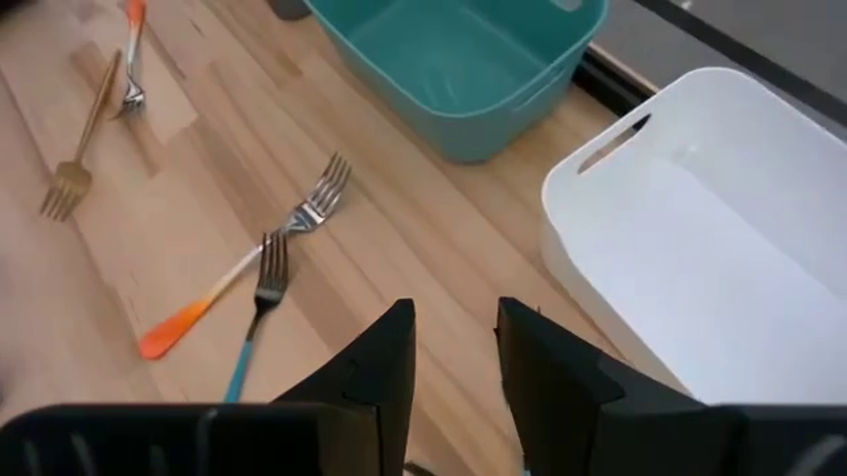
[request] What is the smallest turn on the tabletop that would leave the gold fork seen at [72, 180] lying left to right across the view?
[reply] about 76°
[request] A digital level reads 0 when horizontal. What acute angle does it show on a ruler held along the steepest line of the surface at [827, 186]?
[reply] about 86°
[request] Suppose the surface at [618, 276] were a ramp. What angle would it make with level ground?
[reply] about 2°
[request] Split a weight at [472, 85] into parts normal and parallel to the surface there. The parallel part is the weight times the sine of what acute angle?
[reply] about 2°
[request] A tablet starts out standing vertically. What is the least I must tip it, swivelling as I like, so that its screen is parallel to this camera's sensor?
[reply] about 67°
